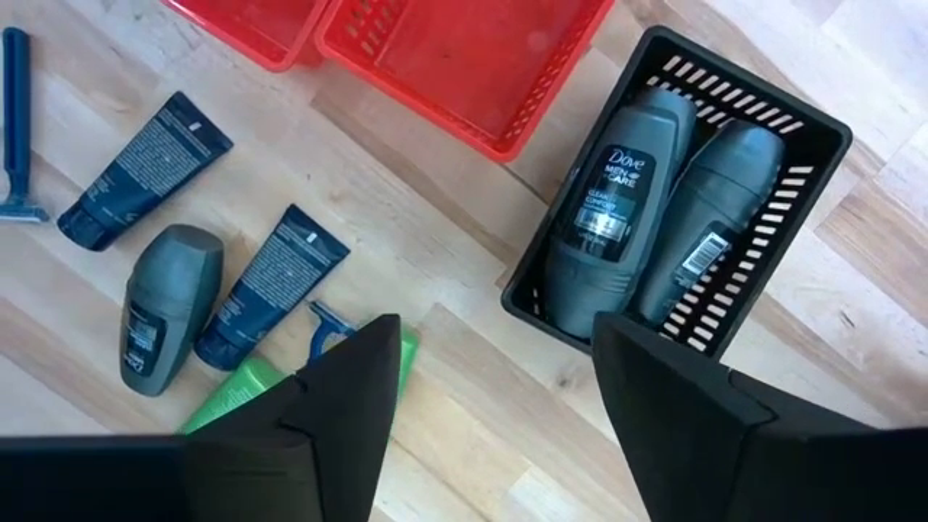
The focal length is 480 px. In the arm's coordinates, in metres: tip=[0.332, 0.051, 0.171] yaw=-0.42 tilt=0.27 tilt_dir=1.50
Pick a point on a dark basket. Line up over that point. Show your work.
Dark basket: pixel (783, 152)
Going straight down, the gripper lands at: (507, 258)
Error right in the picture ≈ 0.138 m
Error up in the picture ≈ 0.059 m
Picture right, in the arm's axes = (cos(yaw), sin(yaw)) = (cos(-0.42), sin(-0.42)) = (0.913, -0.408)
Picture up, in the arm's axes = (-sin(yaw), cos(yaw)) = (0.408, 0.913)
Move = error right × picture right + error up × picture up = 0.138 × (0.913, -0.408) + 0.059 × (0.408, 0.913) = (0.150, -0.002) m
Goal = tip + move = (0.332, 0.051) + (0.150, -0.002) = (0.482, 0.049) m
Distance to move = √(0.150² + (-0.002)²) = 0.150 m
Lined up before the move (within 0.02 m)? 0.150 ≥ 0.02, so no
